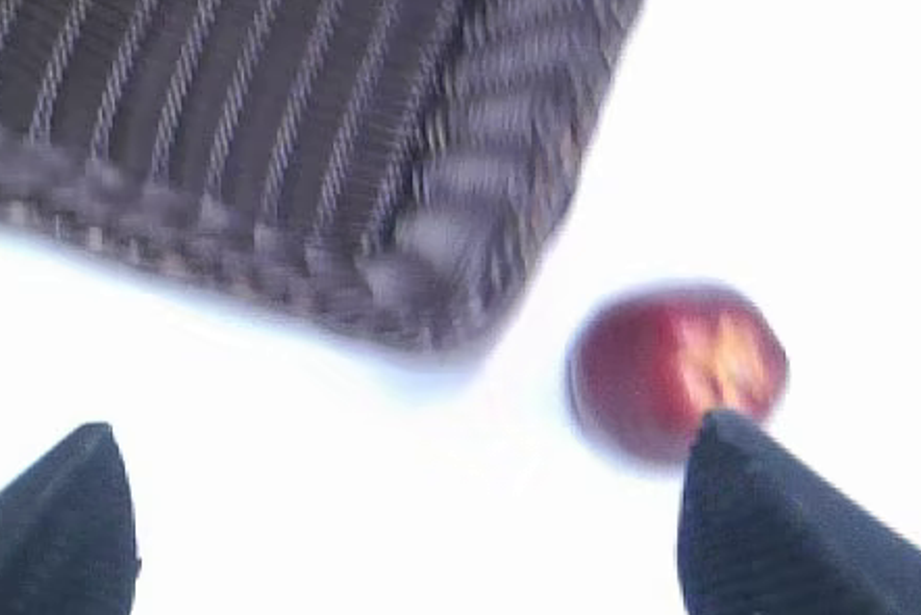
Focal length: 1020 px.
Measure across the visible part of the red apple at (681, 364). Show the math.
Physical span ~ 7.8 cm
Endpoints: (576, 416), (767, 323)
Apparent span = sqrt((767 - 576)**2 + (416 - 323)**2) = 212 px
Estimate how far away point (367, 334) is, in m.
0.292
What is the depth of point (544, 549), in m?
0.383
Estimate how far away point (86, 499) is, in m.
0.104
